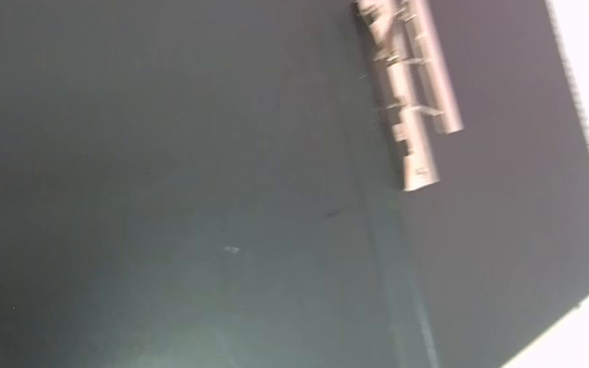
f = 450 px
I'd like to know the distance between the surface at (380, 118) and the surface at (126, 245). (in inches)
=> Approximately 5.8 inches.
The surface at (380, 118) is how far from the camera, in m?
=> 0.246 metres or so.
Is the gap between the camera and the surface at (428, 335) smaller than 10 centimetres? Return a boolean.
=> False
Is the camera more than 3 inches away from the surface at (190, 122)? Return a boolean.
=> True
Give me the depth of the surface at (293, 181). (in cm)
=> The surface at (293, 181) sits about 20.6 centimetres away.
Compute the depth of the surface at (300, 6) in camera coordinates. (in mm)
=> The surface at (300, 6) sits about 220 millimetres away.
